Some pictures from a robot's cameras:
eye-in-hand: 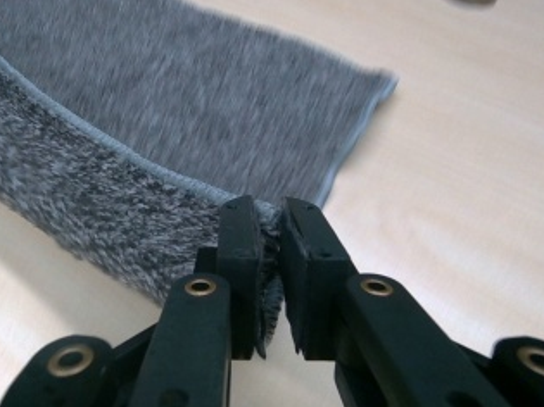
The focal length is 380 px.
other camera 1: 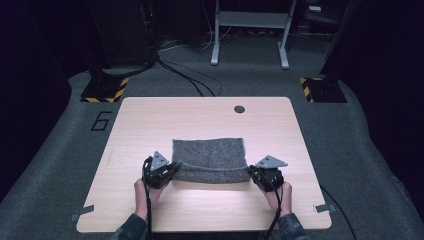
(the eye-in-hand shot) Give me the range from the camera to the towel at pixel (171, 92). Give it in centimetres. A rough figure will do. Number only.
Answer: 22
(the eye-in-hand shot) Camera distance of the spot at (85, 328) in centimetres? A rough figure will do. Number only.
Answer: 14
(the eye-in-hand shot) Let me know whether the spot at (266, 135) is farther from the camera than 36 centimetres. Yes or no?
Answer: No
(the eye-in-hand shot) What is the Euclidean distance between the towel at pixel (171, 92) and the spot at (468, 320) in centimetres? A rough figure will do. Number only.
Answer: 19
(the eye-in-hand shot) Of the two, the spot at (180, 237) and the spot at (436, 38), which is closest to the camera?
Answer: spot at (180, 237)
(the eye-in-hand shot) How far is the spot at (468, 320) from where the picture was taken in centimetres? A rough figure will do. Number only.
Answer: 17
